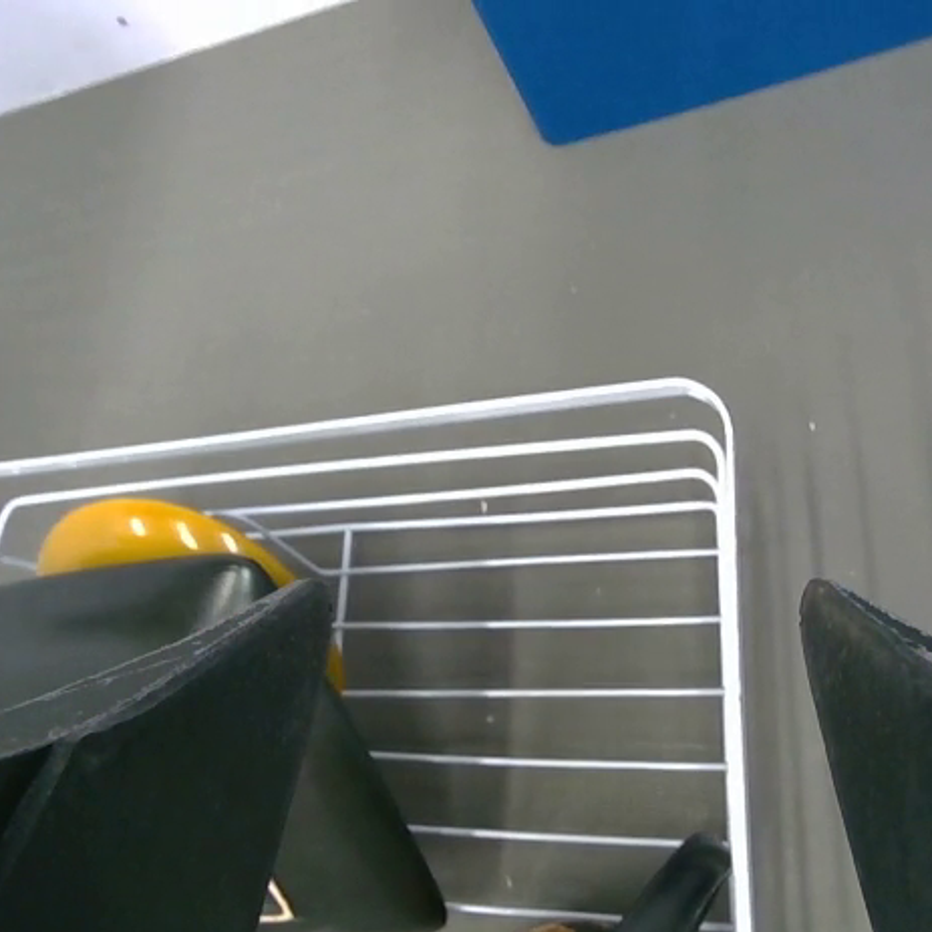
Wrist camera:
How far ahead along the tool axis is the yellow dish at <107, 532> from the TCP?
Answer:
11.9 cm
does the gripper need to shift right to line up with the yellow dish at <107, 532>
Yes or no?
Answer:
no
